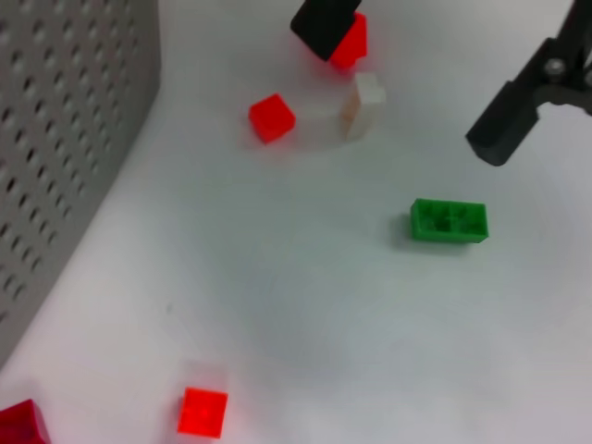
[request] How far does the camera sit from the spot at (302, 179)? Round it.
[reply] Approximately 26 cm.
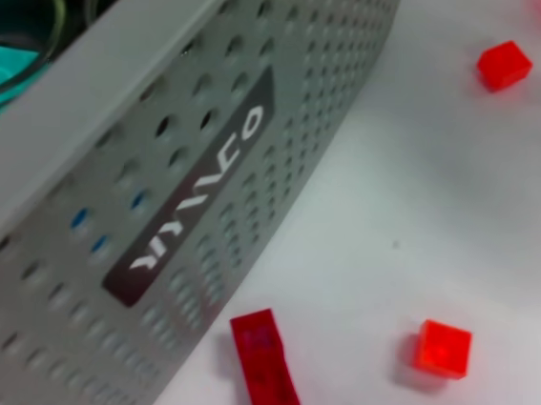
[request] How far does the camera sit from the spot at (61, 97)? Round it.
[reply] Approximately 7 cm.
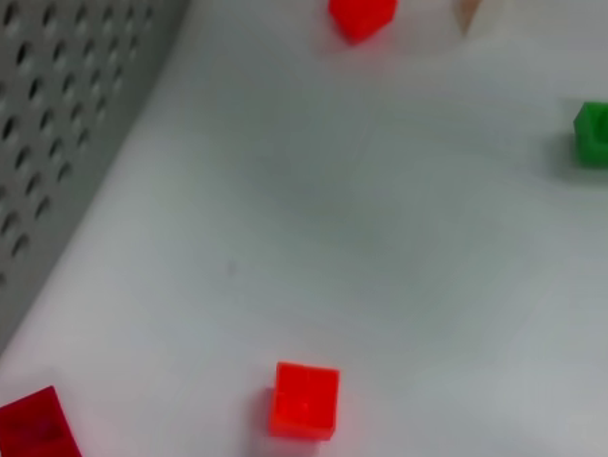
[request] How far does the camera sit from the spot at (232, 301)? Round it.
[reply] Approximately 22 cm.
